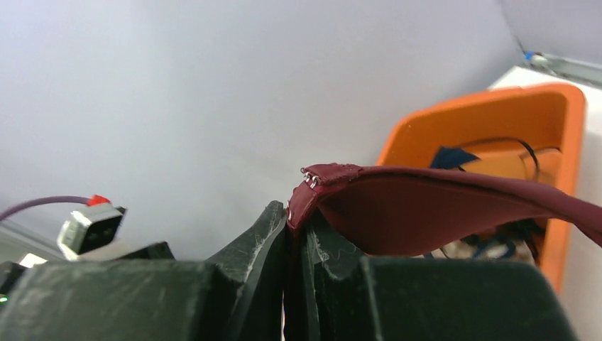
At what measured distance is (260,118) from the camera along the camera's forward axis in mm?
630

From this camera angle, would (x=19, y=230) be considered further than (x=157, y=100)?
Yes

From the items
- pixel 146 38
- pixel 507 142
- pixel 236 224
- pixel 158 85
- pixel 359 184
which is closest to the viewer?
pixel 359 184

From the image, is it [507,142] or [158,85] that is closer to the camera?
[507,142]

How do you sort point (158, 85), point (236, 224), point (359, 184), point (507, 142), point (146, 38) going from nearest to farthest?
1. point (359, 184)
2. point (507, 142)
3. point (146, 38)
4. point (158, 85)
5. point (236, 224)

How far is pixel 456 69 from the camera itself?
63.5 cm

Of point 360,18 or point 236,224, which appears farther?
point 236,224

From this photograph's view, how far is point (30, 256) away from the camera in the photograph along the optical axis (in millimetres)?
664

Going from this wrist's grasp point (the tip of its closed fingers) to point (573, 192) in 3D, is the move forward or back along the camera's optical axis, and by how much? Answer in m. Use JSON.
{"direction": "forward", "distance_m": 0.162}

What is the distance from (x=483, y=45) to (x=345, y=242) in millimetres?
693

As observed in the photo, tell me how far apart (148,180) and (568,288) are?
0.718 m

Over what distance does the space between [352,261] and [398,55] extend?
0.610 m

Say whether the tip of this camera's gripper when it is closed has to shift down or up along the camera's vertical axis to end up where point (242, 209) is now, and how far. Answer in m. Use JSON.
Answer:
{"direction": "down", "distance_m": 0.077}

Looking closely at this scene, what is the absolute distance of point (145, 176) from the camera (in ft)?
2.158

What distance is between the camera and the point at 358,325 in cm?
3.9

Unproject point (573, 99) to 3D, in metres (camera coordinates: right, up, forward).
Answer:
(0.333, 0.085, 0.369)

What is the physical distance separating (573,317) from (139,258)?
1.586 feet

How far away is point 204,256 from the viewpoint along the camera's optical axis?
0.800 metres

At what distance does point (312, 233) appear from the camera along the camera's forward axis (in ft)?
0.329

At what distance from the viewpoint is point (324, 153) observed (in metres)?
0.692

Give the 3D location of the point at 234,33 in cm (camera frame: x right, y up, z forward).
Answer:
(-11.4, 24.2, 54.4)

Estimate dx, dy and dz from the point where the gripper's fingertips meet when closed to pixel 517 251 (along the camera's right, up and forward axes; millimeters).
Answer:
(264, -79, 214)

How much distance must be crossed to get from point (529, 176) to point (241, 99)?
0.486 metres

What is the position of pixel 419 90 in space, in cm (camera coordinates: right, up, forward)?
(25.6, 16.8, 64.8)

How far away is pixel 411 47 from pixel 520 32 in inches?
8.49

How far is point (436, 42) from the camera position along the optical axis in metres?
0.602

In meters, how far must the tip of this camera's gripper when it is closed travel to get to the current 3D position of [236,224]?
0.639
